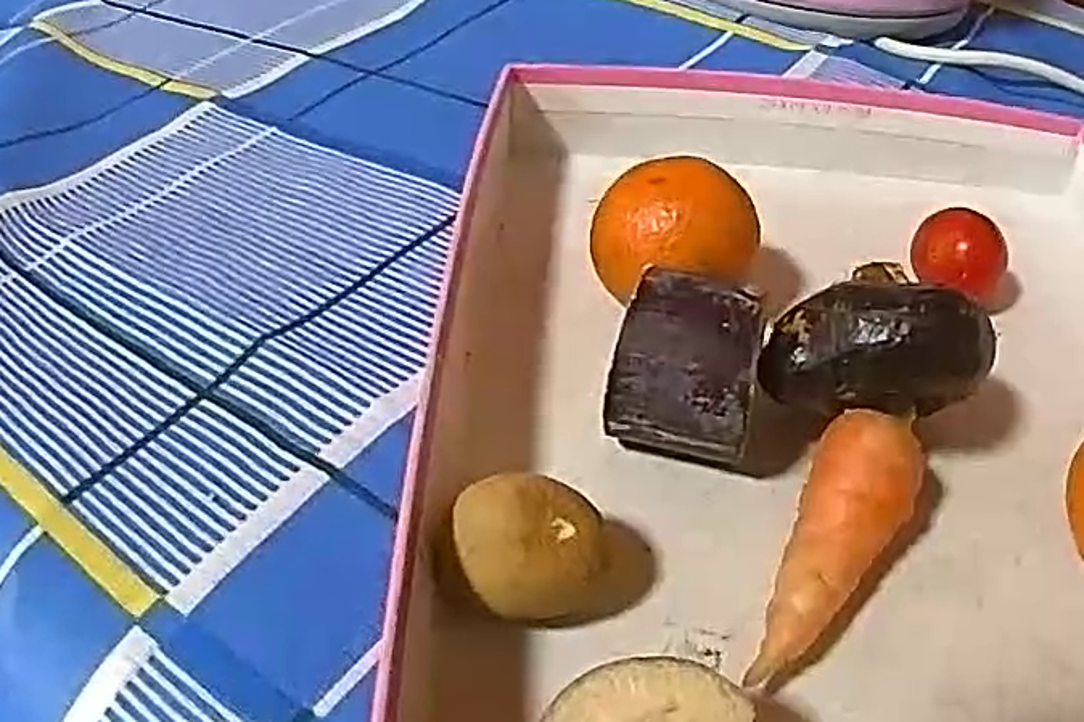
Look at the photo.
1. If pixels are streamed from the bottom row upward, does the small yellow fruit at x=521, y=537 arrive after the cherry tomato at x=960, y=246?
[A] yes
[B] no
[B] no
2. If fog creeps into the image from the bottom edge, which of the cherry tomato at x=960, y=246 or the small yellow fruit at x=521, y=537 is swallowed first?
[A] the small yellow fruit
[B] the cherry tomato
[A] the small yellow fruit
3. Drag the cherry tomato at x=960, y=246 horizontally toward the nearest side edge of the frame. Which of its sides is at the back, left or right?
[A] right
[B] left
[B] left
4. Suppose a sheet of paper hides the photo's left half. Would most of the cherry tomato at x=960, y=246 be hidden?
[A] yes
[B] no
[B] no
